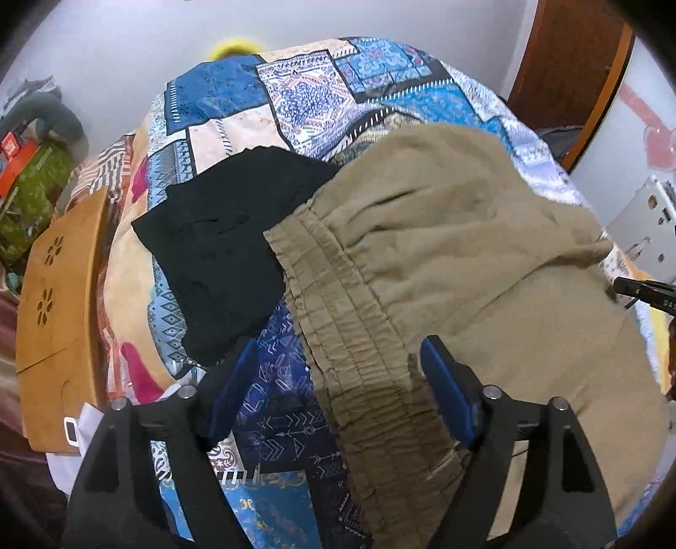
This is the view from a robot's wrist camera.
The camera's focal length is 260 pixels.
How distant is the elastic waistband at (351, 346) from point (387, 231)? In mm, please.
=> Looks like 85mm.
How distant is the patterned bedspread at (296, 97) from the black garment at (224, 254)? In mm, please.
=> Looks like 349mm.
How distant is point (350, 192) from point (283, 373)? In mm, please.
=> Looks like 150mm.
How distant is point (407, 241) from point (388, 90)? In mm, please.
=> Looks like 447mm.
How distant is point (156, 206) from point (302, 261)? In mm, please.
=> Looks like 263mm.
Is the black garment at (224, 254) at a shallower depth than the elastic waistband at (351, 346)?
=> no
